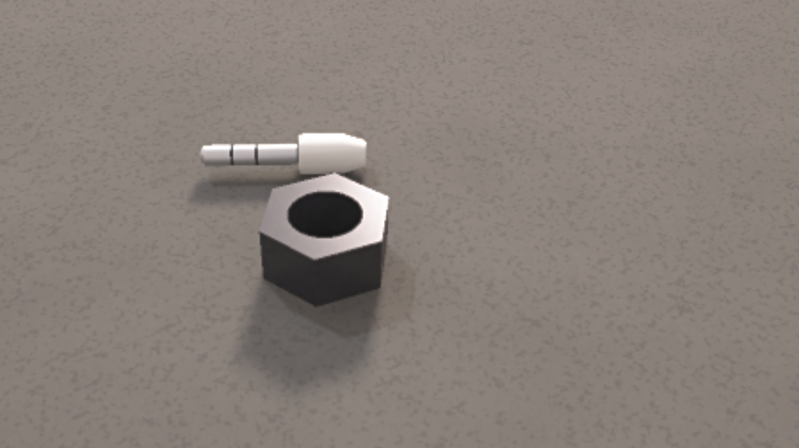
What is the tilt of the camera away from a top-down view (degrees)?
51 degrees
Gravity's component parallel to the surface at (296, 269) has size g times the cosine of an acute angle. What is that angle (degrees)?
0 degrees
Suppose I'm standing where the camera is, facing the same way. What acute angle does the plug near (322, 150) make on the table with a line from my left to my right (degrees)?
4 degrees
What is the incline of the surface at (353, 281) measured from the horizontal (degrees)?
90 degrees
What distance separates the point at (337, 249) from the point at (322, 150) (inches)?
2 in
